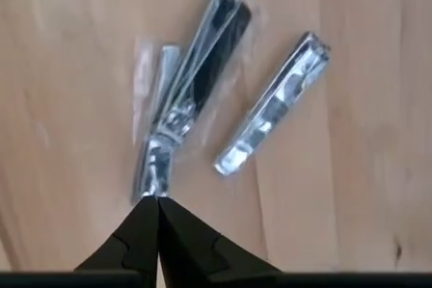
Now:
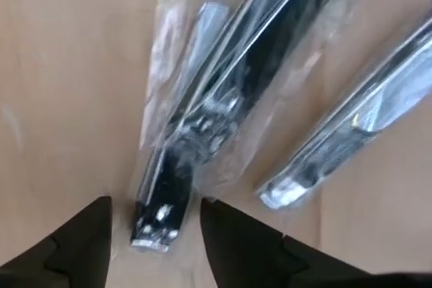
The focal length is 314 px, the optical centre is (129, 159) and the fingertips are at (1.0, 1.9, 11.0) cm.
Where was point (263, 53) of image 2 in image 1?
[205, 75]
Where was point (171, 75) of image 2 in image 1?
[149, 93]
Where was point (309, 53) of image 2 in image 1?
[234, 70]
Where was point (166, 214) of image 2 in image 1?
[156, 186]
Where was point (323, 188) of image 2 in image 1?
[256, 158]
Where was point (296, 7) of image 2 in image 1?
[221, 45]
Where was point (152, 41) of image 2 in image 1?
[134, 72]
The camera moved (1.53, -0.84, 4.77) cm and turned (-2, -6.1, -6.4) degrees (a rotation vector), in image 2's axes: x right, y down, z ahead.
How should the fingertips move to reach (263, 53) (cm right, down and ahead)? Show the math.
In image 1: (205, 75)
Lens distortion: small
Corrected for the turn = (205, 75) rotated by (2, 6.1, 6.4) degrees = (252, 71)
Parallax in y = 71 − 53 = 18 px
Pixels from centre = 71 − 159 = -88 px
Depth = (focal length × move down − pixels from centre × move ahead) / parallax = (314 × (-0.84) − (-88) × 4.77) / 18 = (-263.76 − (-419.76)) / 18 = 156 / 18 = 8.7 cm
Right of the camera = (x − centre x) × depth / focal length = (263 − 129) × 8.7 / 314 = 3.7 cm
Down from the camera = (y − centre y) × depth / focal length = (53 − 159) × 8.7 / 314 = -2.9 cm
From the fingertips = (right, down, depth) − fingertips = (3.7, -2.9, 8.7) − (1.0, 1.9, 11.0) = (2.7, -4.8, -2.3) cm
If I closed now, would that point be between the fingertips? no
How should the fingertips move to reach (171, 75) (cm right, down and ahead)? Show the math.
In image 1: (149, 93)
Lens distortion: small
Corrected for the turn = (149, 93) rotated by (2, 6.1, 6.4) degrees = (191, 85)
Parallax in x = 191 − 171 = 20 px
Pixels from centre = 191 − 129 = 62 px
Depth = (focal length × move right − pixels from centre × move ahead) / parallax = (314 × 1.53 − 62 × 4.77) / 20 = (480.42 − 295.74) / 20 = 184.68 / 20 = 9.2 cm
Right of the camera = (x − centre x) × depth / focal length = (171 − 129) × 9.2 / 314 = 1.2 cm
Down from the camera = (y − centre y) × depth / focal length = (75 − 159) × 9.2 / 314 = -2.5 cm
From the fingertips = (right, down, depth) − fingertips = (1.2, -2.5, 9.2) − (1.0, 1.9, 11.0) = (0.2, -4.4, -1.8) cm
If I closed now, would that point be between the fingertips? no
